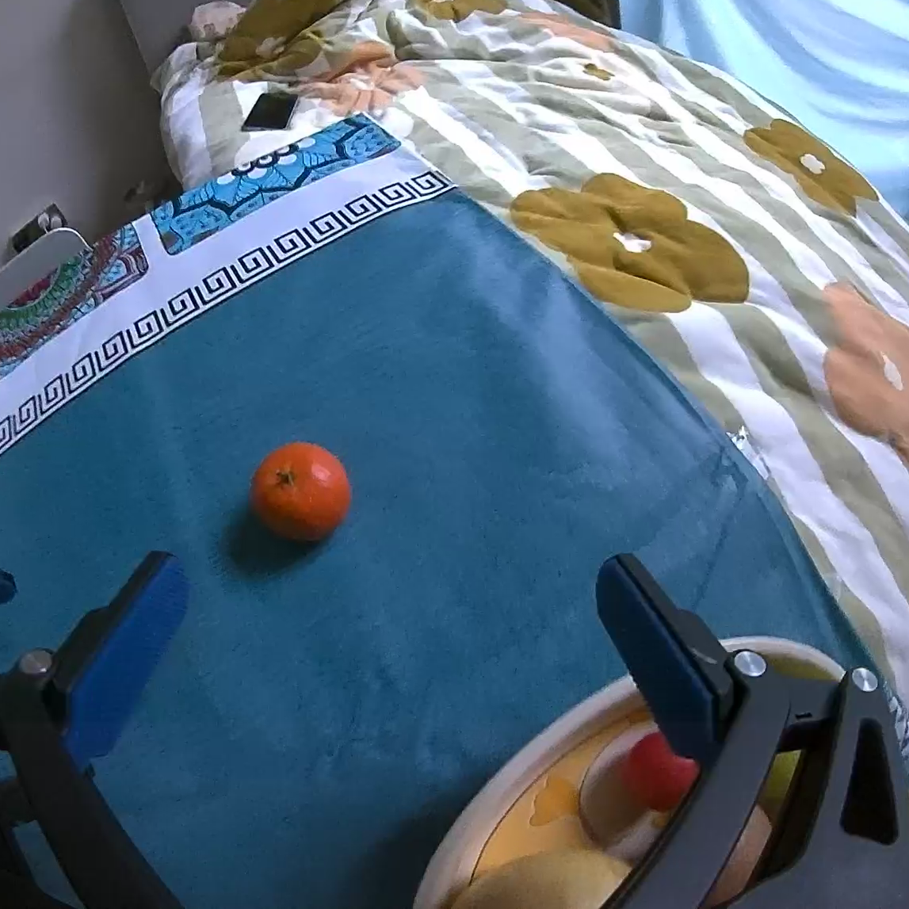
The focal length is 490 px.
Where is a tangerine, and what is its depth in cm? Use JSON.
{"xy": [299, 491], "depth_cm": 17.3}
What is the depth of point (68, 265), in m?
0.290
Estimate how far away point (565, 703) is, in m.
0.150
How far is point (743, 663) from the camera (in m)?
0.061
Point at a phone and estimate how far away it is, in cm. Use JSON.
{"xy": [270, 112], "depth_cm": 71.5}
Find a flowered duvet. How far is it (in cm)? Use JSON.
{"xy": [666, 212], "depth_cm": 50.1}
